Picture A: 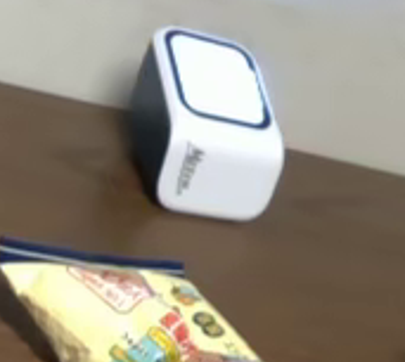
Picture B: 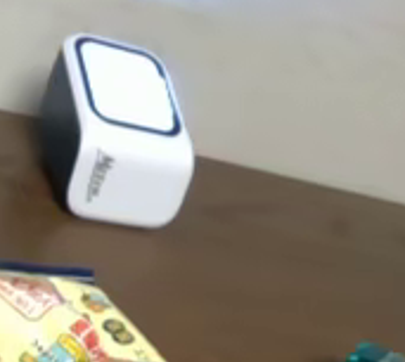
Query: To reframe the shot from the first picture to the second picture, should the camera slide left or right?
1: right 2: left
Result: 1: right
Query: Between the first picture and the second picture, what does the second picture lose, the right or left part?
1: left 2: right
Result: 1: left
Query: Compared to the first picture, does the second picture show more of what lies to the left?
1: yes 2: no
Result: 2: no
